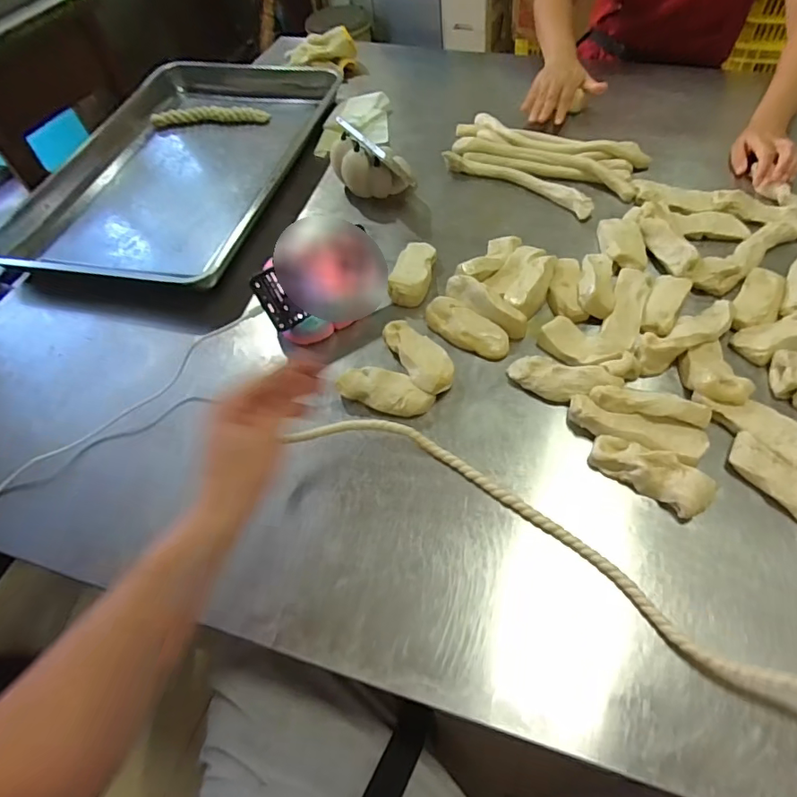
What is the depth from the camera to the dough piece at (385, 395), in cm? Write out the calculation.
Opposite edges: (336, 380), (434, 403)
True size across the line of sight ≈ 12.1 cm
Apparent size = √((434 − 336)² + (403 − 380)²) = 101 px
Focal length ≈ 510 px
Depth = focal length × true size ÷ apparent size = 510 × 12.1 ÷ 101 = 61.1 cm
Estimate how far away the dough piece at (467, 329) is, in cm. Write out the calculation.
Opposite edges: (427, 305), (507, 354)
True size across the line of sight ≈ 12.2 cm
Apparent size = √((507 − 427)² + (354 − 305)²) = 94 px
Depth = focal length × true size ÷ apparent size = 510 × 12.2 ÷ 94 = 66.2 cm
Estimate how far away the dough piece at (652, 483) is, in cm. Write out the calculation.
Opposite edges: (595, 438), (709, 506)
True size across the line of sight ≈ 13.9 cm
Apparent size = √((709 − 595)² + (506 − 438)²) = 133 px
Depth = focal length × true size ÷ apparent size = 510 × 13.9 ÷ 133 = 53.3 cm
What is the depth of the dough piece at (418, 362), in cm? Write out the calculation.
Opposite edges: (395, 320), (446, 391)
True size across the line of sight ≈ 11.1 cm
Apparent size = √((446 − 395)² + (391 − 320)²) = 87 px
Depth = focal length × true size ÷ apparent size = 510 × 11.1 ÷ 87 = 65.1 cm
